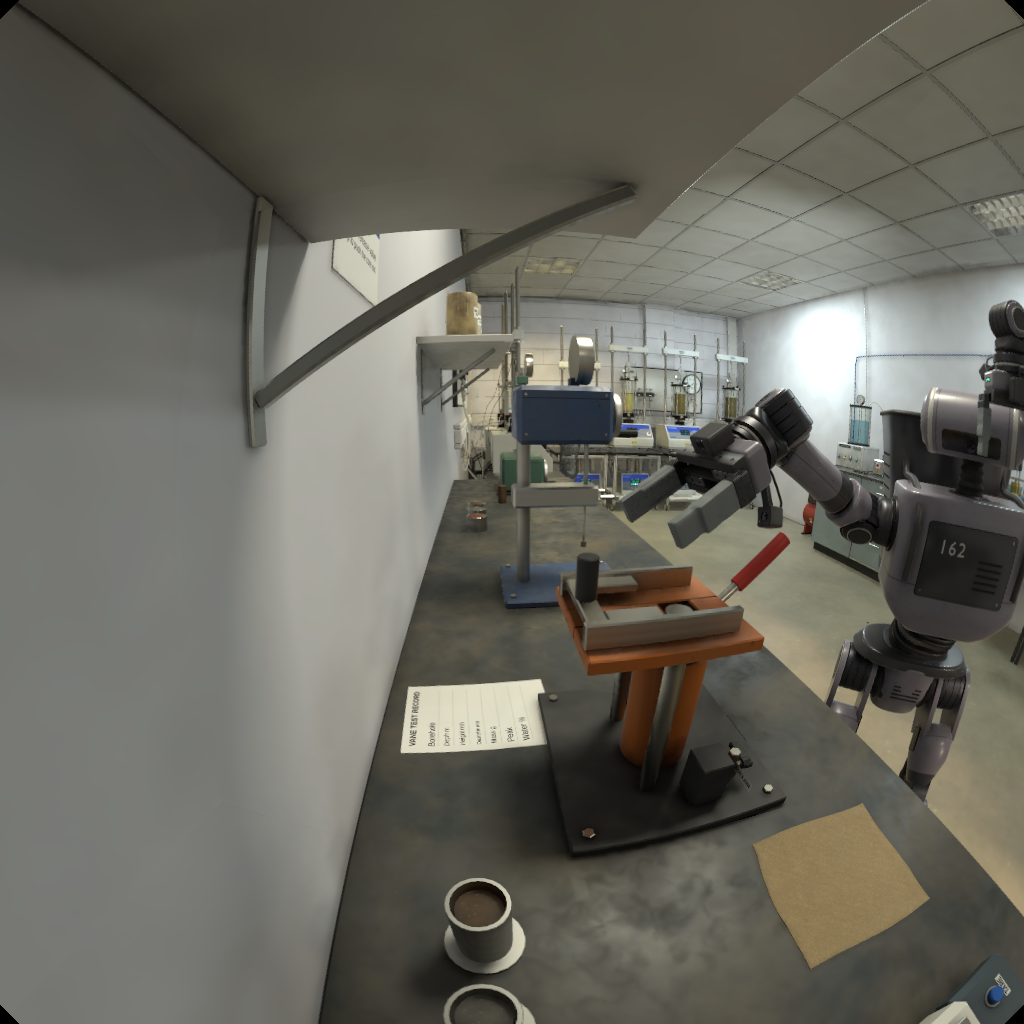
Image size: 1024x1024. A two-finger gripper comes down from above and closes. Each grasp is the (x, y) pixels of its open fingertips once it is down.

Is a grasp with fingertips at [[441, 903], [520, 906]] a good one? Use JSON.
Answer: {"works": true}

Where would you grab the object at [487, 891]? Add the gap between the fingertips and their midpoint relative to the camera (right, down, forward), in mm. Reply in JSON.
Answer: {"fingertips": [[435, 928], [526, 917]], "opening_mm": 69, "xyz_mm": [-23, 306, 213]}

